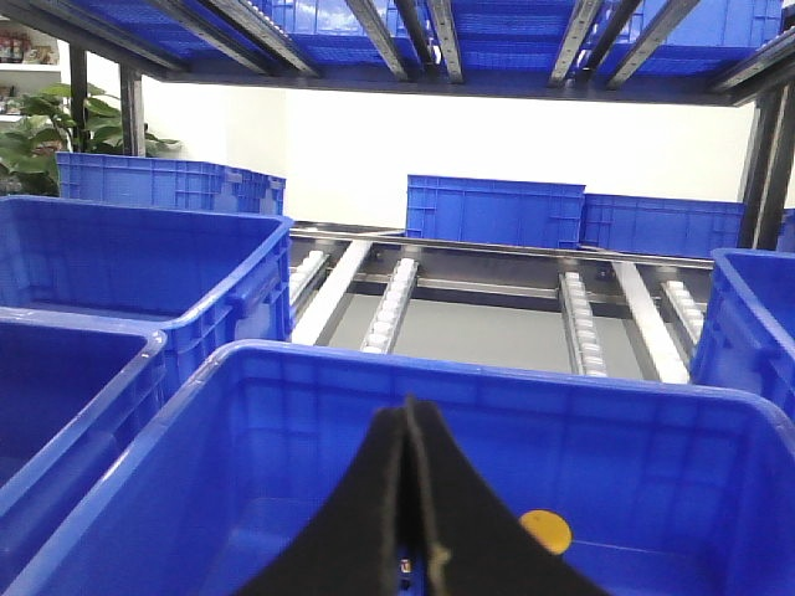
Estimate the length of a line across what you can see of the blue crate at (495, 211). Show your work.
Real span ~ 39.8 cm
Opposite edges: (408, 207), (580, 217)
Span in the image = sqrt((580 - 408)**2 + (217 - 207)**2) = 172 px
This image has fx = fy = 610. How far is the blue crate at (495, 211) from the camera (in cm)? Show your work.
Depth = focal length * real span / span in the image = 610 * 39.8 / 172 = 141.2 cm
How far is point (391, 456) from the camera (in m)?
0.09
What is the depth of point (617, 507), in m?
0.49
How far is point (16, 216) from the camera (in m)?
0.85
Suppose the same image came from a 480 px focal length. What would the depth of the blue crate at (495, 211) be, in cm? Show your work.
Depth = focal length * real span / span in the image = 480 * 39.8 / 172 = 111.1 cm
